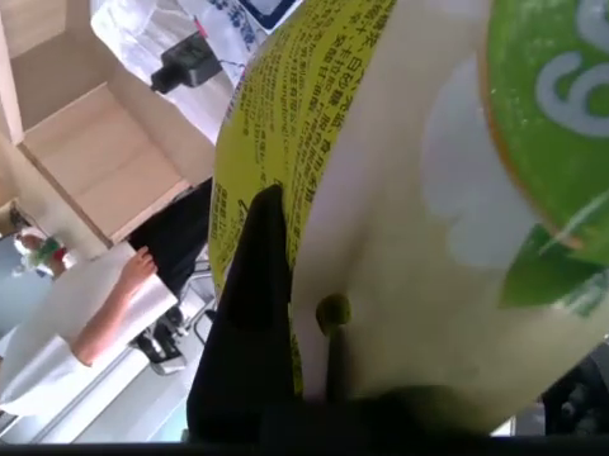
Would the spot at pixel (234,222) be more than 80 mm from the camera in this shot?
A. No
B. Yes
B. Yes
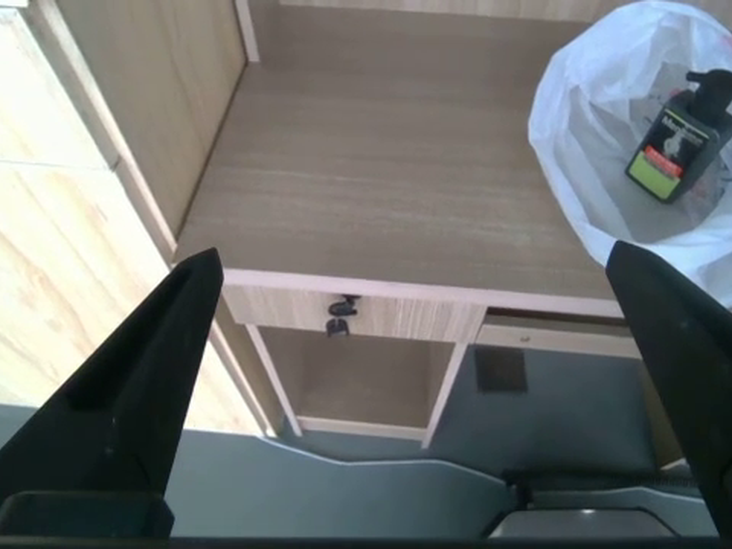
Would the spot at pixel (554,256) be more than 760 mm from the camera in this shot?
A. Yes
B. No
B. No
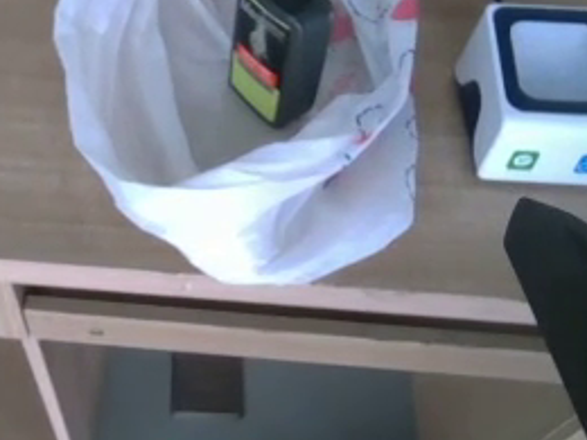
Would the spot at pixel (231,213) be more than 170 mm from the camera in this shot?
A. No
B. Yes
B. Yes
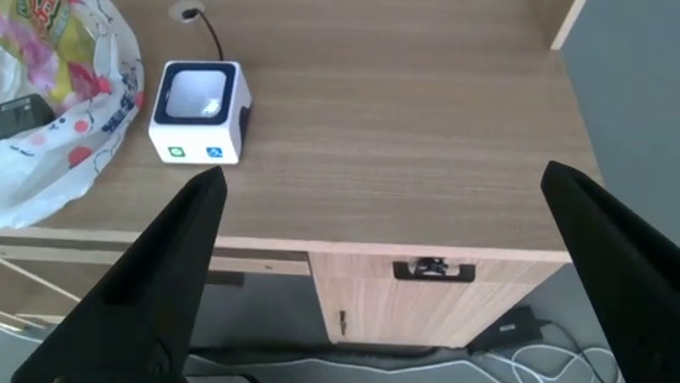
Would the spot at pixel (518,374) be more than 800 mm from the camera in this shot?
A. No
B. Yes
B. Yes
